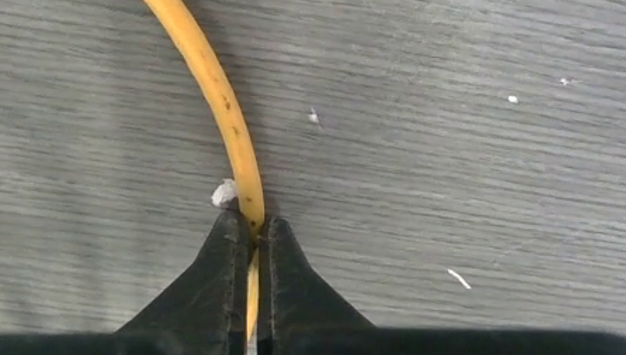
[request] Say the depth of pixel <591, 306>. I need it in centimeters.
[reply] Maybe 17.4 centimeters.
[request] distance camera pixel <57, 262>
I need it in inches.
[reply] 5.9 inches.
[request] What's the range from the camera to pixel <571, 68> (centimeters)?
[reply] Somewhere near 13.8 centimeters.
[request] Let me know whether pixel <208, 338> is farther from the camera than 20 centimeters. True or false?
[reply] false
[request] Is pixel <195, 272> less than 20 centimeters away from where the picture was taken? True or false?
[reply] true
